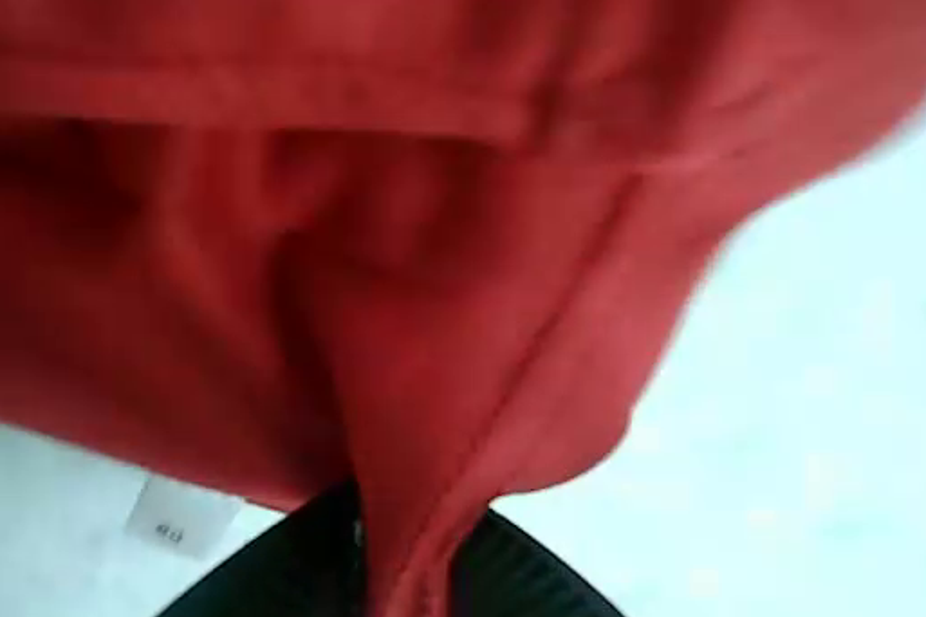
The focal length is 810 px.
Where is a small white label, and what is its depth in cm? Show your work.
Location: (179, 516)
Edges: (136, 502), (224, 531)
Size in the image = sqrt((224 - 136)^2 + (531 - 502)^2) = 93 px
Real size: about 1.7 cm
Distance = focal length * real size / size in the image = 810 * 1.7 / 93 = 14.8 cm
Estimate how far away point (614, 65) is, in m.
0.112
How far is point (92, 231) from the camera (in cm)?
12.1
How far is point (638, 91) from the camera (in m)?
0.113
